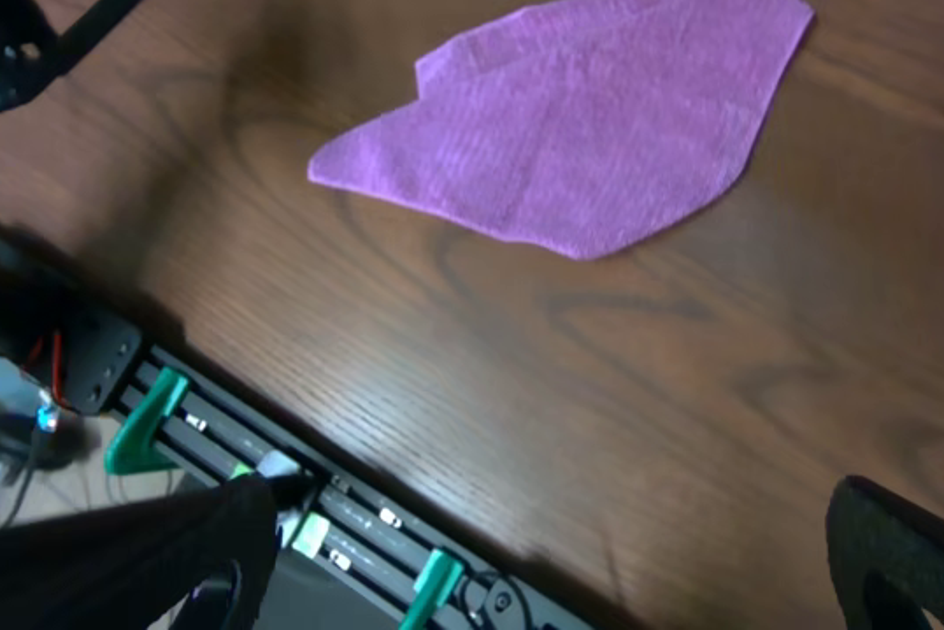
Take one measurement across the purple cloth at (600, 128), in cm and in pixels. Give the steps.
Actual size ≈ 29.1 cm
Endpoints: (357, 128), (758, 128)
Size in pixels = 758 - 357 = 401 px
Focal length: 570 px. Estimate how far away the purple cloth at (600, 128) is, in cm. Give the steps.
Depth = focal length × actual size / size in pixels = 570 × 29.1 / 401 = 41.4 cm
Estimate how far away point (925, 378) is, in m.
0.351
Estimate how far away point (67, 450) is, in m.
0.422
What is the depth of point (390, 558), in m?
0.362
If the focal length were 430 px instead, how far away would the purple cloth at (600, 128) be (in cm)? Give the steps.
Depth = focal length × actual size / size in pixels = 430 × 29.1 / 401 = 31.2 cm
